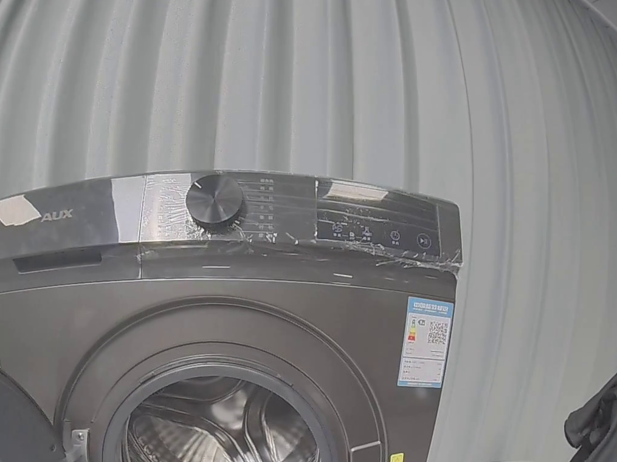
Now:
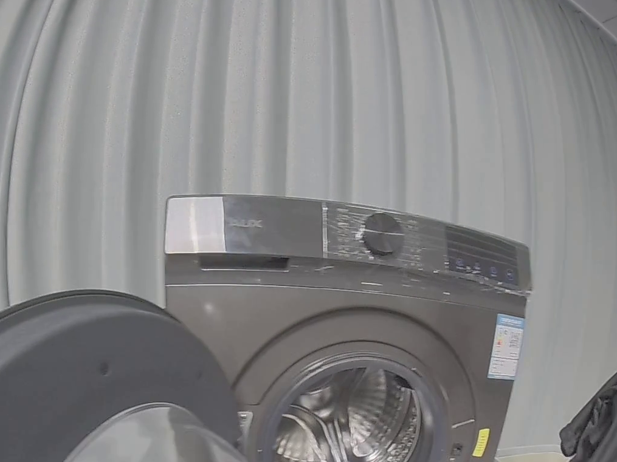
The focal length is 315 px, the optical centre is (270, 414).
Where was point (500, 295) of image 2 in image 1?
[409, 270]
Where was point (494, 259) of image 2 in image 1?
[397, 221]
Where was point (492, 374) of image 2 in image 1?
[404, 381]
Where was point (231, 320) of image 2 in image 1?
[51, 327]
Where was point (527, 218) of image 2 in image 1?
[501, 201]
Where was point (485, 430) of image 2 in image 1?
[398, 455]
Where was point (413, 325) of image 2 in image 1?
[274, 318]
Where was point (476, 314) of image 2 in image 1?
[370, 299]
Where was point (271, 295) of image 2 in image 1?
[87, 295]
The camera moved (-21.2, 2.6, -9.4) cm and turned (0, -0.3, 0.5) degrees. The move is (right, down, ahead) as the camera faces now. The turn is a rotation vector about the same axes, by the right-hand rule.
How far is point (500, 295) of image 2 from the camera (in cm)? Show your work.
Same point in image 1: (409, 270)
Lens distortion: too large to triangulate
Depth ≈ 42.7 cm
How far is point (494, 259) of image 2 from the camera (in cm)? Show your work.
Same point in image 1: (397, 221)
Lens distortion: too large to triangulate
Depth ≈ 40.7 cm
